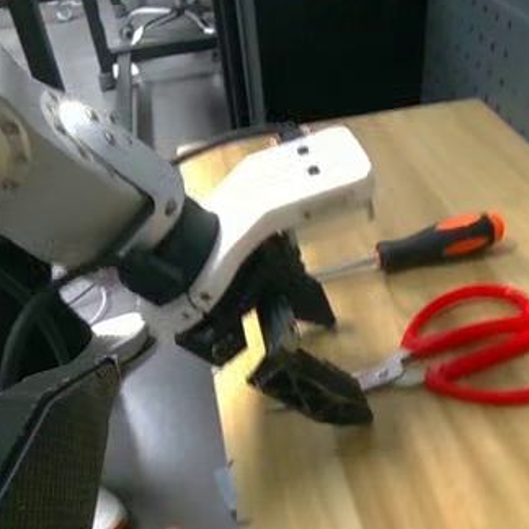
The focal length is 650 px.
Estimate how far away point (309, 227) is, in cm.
30.2
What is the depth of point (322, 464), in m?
0.32
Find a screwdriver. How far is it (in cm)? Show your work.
Location: (461, 235)
Endpoints: (329, 278), (503, 222)
Span in the image = √((503 - 329)² + (278 - 222)²) = 183 px
Actual span ≈ 12.2 cm
Distance = focal length × actual span / span in the image = 650 × 12.2 / 183 = 43.3 cm
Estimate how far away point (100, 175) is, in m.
0.25
